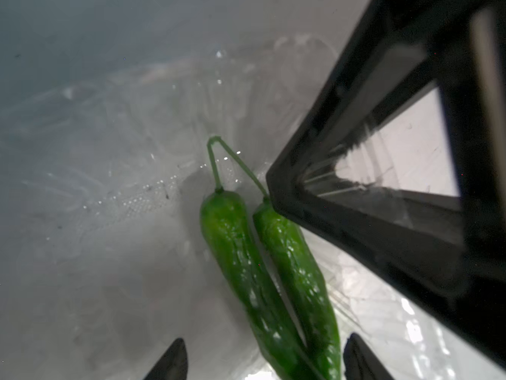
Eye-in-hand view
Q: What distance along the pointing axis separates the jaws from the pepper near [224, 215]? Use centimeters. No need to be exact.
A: 2
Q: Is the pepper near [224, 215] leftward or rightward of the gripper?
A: left
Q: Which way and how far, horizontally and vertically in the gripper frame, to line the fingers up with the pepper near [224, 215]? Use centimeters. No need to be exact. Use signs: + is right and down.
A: [-1, -4]
